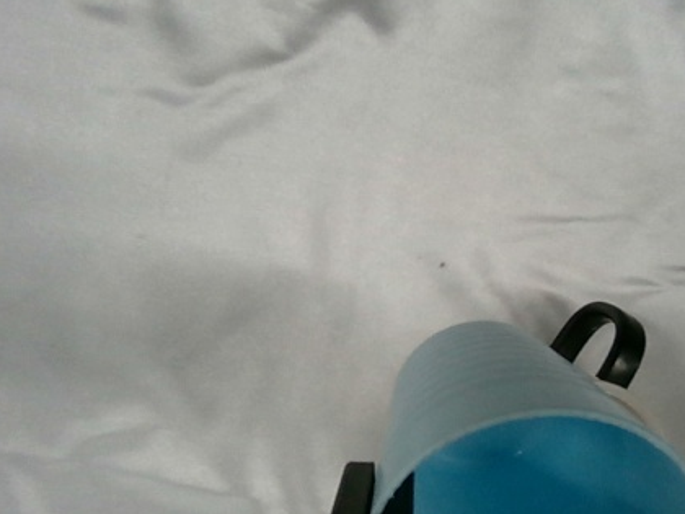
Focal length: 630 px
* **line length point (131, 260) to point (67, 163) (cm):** 5.5
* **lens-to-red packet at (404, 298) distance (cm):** Not in the image
